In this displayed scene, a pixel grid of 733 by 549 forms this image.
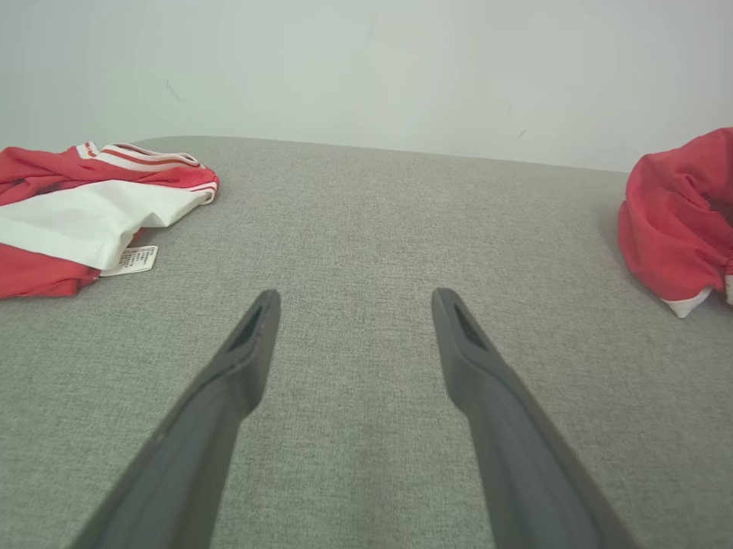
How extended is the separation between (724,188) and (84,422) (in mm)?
420

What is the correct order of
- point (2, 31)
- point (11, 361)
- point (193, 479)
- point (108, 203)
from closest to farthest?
point (193, 479) → point (11, 361) → point (108, 203) → point (2, 31)

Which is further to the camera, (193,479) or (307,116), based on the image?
(307,116)

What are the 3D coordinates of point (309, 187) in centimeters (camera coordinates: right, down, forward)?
(-5.3, -8.2, 34.8)

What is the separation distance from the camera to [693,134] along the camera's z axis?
637 millimetres

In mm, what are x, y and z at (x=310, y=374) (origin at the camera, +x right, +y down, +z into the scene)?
(-30, 54, 196)

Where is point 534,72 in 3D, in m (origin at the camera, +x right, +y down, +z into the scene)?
(0.264, -0.319, 0.595)

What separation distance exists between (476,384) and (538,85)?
67.0 centimetres

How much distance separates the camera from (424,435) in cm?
17.9

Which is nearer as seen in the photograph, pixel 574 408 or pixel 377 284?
pixel 574 408

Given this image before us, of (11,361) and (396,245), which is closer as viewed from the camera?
(11,361)

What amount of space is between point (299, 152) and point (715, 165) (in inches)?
14.58

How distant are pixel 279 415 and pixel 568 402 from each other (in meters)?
0.15

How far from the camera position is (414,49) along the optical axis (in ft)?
1.91

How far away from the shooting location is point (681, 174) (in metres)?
0.27

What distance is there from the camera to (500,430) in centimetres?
6.7

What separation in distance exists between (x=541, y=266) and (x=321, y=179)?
21.4cm

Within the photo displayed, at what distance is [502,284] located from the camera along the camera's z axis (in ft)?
0.84

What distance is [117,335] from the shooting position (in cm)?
20.3

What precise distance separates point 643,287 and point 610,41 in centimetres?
50.2

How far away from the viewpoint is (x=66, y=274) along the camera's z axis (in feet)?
0.72

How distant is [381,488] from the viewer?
0.16m

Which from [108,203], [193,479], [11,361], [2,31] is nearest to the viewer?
[193,479]
